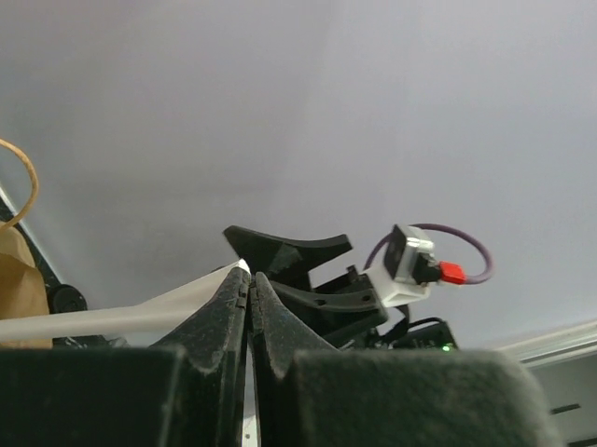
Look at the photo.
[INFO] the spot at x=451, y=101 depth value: 661mm
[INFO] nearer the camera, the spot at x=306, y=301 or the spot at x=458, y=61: the spot at x=306, y=301
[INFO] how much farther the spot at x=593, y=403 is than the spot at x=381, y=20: 135mm
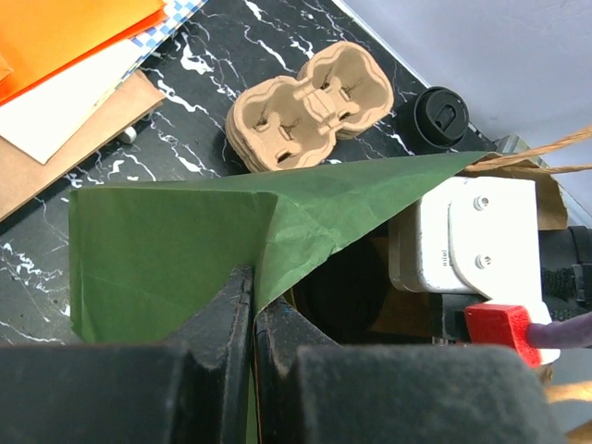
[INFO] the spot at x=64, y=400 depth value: 29mm
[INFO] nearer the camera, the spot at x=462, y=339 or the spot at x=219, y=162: the spot at x=462, y=339
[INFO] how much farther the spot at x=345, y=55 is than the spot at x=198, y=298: 333mm
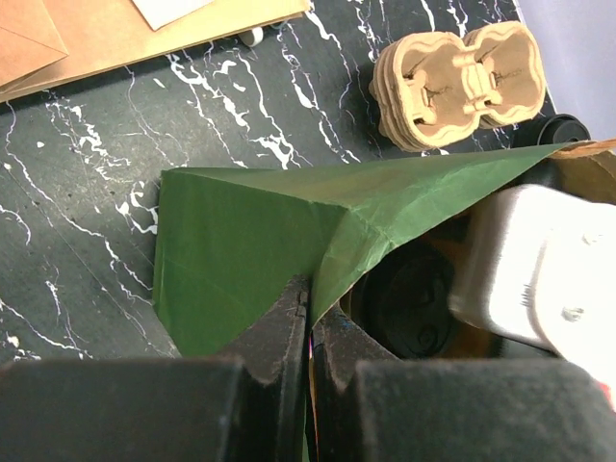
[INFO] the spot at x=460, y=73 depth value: 414mm
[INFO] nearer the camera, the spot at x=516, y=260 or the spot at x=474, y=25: the spot at x=516, y=260
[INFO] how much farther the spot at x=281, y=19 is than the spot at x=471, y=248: 235mm
